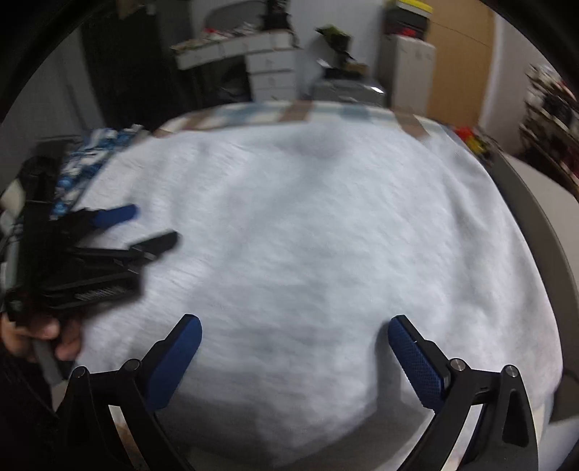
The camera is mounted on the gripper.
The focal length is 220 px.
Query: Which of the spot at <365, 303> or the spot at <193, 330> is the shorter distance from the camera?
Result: spot at <193, 330>
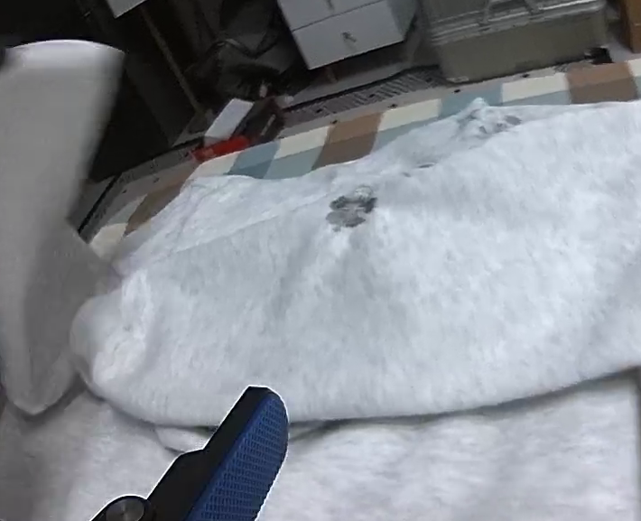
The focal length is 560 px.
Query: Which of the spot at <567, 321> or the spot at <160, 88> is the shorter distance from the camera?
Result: spot at <567, 321>
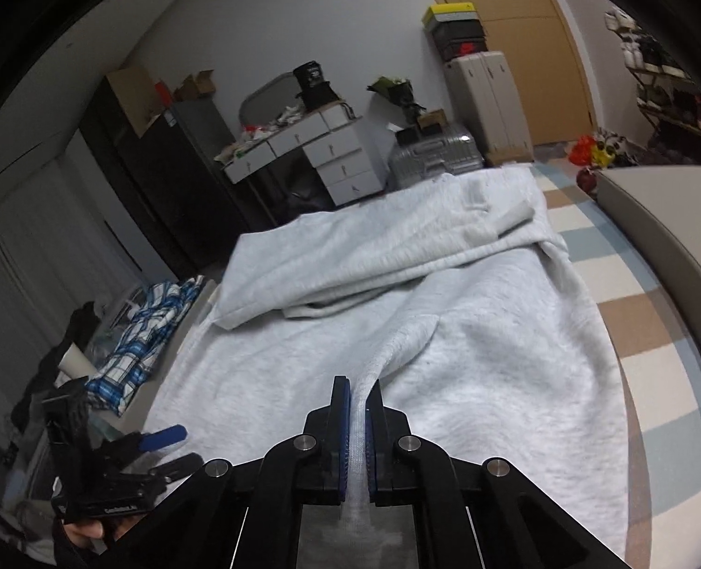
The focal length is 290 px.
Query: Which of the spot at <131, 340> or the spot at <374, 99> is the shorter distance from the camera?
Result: spot at <131, 340>
